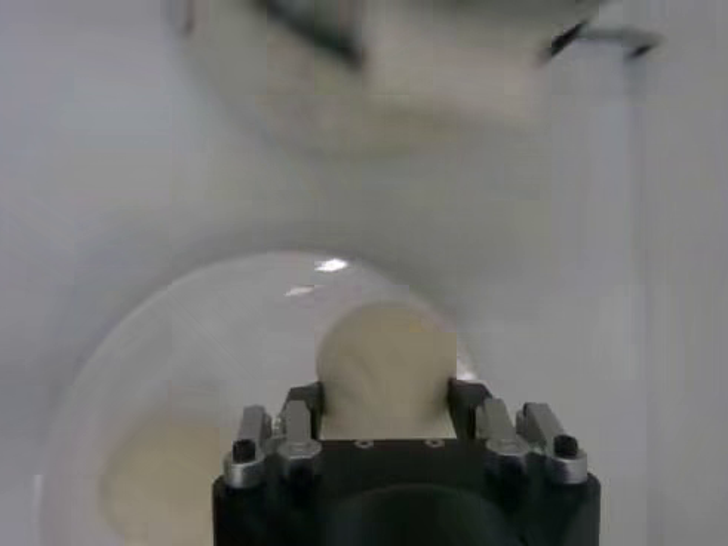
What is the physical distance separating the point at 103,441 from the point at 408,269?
248 mm

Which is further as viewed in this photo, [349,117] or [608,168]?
[608,168]

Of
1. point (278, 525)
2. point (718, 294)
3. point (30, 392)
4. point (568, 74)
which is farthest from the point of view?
point (568, 74)

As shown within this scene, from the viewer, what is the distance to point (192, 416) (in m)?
0.33

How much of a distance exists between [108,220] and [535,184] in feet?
1.15

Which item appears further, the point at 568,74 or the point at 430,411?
the point at 568,74

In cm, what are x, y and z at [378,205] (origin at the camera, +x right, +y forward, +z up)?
(1.2, 39.5, 5.4)

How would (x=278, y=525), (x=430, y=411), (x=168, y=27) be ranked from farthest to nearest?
(x=168, y=27) → (x=430, y=411) → (x=278, y=525)

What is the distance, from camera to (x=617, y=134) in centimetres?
47.9

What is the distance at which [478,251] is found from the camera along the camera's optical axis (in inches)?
16.52

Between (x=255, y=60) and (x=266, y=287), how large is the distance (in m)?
0.17

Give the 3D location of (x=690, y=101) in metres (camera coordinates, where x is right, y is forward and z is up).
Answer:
(0.311, 0.463, 0.163)

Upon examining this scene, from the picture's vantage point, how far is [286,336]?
1.164ft

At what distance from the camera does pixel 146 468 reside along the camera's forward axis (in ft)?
1.05

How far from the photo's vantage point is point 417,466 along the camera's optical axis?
0.15 m

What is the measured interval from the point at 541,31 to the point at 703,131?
0.34m

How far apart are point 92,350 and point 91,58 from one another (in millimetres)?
201

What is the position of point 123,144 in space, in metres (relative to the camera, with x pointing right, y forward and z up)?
(-0.167, 0.340, 0.089)

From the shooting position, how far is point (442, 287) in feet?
1.33

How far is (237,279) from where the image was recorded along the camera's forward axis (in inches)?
13.11

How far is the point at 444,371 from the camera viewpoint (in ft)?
0.77

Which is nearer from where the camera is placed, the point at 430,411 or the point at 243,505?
the point at 243,505

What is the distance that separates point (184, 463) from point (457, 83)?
290mm
